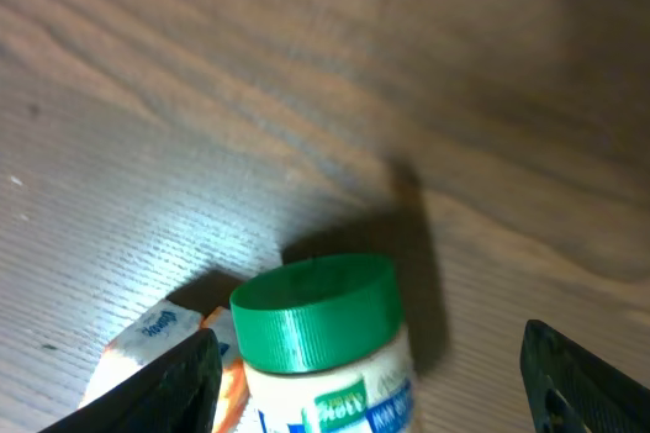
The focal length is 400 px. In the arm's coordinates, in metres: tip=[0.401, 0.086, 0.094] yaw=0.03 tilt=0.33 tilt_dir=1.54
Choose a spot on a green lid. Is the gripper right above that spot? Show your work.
Green lid: at (318, 315)
Spot straight below the gripper: (360, 308)
Gap right in the picture ~ -0.013 m
Gap up in the picture ~ -0.001 m
Picture right, in the arm's axes = (cos(yaw), sin(yaw)) = (cos(0.03), sin(0.03)) = (1.000, 0.030)
Picture up, in the arm's axes = (-sin(yaw), cos(yaw)) = (-0.030, 1.000)
Move = gap right * picture right + gap up * picture up = -0.013 * (1.000, 0.030) + (-0.001) * (-0.030, 1.000) = (-0.013, -0.001) m
Goal = tip + move = (0.401, 0.086) + (-0.013, -0.001) = (0.388, 0.085) m
Length of the move = sqrt((-0.013)**2 + (-0.001)**2) = 0.013 m
Lined up (within 0.02 m)? 0.013 < 0.02, so yes
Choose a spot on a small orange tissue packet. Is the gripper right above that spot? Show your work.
Small orange tissue packet: at (170, 322)
Spot straight below the gripper: (360, 308)
Gap right in the picture ~ -0.085 m
Gap up in the picture ~ -0.021 m
Picture right, in the arm's axes = (cos(yaw), sin(yaw)) = (cos(0.03), sin(0.03)) = (1.000, 0.030)
Picture up, in the arm's axes = (-sin(yaw), cos(yaw)) = (-0.030, 1.000)
Move = gap right * picture right + gap up * picture up = -0.085 * (1.000, 0.030) + (-0.021) * (-0.030, 1.000) = (-0.084, -0.024) m
Goal = tip + move = (0.401, 0.086) + (-0.084, -0.024) = (0.317, 0.062) m
Length of the move = sqrt((-0.084)**2 + (-0.024)**2) = 0.087 m
Lined up (within 0.02 m)? 0.087 >= 0.02, so no
